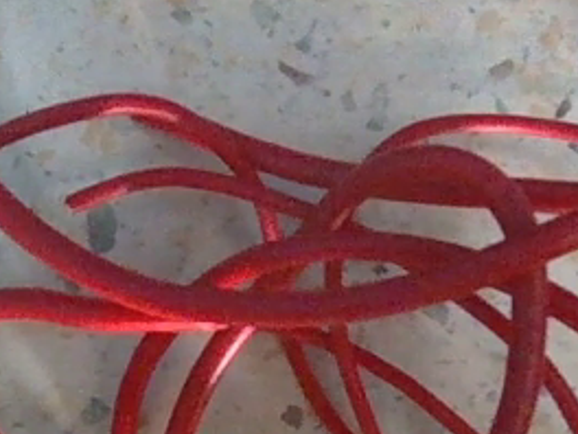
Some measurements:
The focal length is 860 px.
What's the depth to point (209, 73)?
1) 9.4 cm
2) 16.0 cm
1
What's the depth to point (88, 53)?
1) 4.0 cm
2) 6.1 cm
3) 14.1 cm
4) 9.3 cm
4
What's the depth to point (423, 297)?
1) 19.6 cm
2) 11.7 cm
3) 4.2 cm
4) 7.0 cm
4
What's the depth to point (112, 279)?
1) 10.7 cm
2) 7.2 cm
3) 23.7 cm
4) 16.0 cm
2
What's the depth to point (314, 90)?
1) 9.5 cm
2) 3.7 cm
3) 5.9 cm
1
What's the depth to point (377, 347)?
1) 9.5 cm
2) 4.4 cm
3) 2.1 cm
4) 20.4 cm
1
